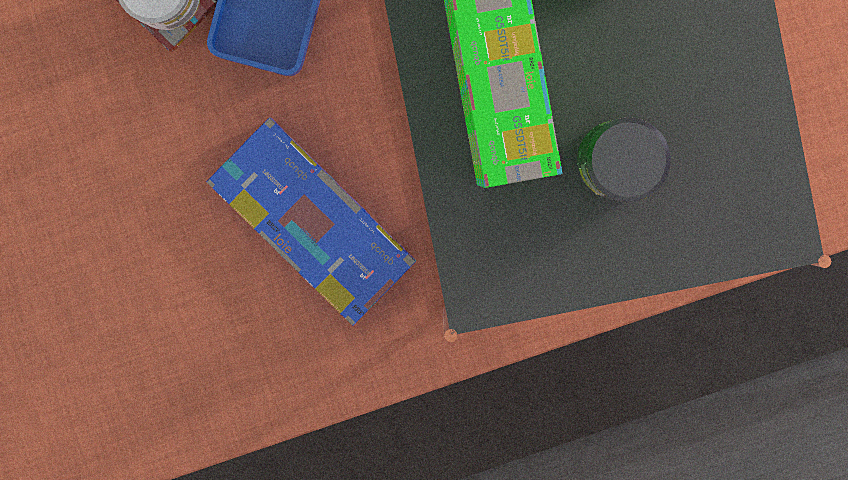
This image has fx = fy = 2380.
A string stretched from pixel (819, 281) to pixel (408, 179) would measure 0.82 meters.
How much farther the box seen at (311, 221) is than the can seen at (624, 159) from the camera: 0.42 meters.
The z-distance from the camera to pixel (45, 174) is 2.31 meters.
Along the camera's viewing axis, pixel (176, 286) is 2.31 meters out.
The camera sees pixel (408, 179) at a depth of 2.31 meters.
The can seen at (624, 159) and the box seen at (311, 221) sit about 0.50 meters from each other.
